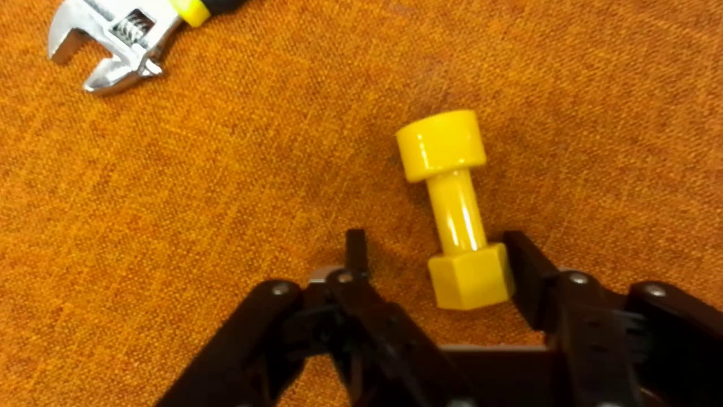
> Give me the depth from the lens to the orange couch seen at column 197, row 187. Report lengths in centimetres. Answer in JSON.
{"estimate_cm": 16.4}
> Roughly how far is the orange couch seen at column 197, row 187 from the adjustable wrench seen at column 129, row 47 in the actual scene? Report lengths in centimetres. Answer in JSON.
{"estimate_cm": 6.1}
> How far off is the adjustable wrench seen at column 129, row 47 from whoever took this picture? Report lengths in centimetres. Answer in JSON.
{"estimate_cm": 16.3}
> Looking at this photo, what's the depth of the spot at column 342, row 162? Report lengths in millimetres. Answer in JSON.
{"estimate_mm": 165}
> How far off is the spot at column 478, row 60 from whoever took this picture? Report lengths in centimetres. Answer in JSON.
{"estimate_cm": 17.0}
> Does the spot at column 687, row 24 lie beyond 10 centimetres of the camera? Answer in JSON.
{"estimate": true}
